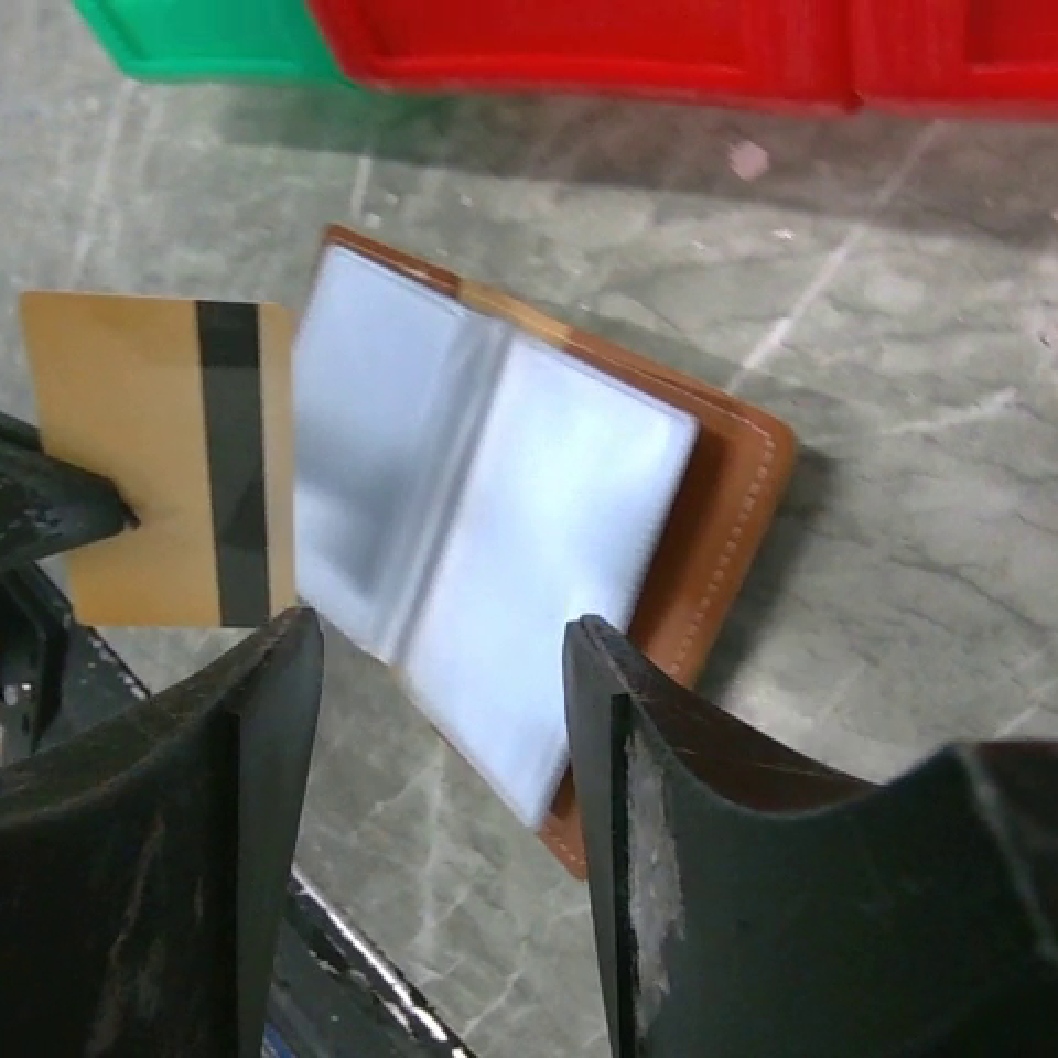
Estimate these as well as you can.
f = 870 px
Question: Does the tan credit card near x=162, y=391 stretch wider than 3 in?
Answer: nope

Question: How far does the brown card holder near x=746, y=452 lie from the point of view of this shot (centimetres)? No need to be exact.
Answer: 15 cm

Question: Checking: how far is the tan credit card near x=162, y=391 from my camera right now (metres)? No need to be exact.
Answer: 0.18 m

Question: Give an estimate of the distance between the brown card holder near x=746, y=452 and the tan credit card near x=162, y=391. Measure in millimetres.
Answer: 119 mm

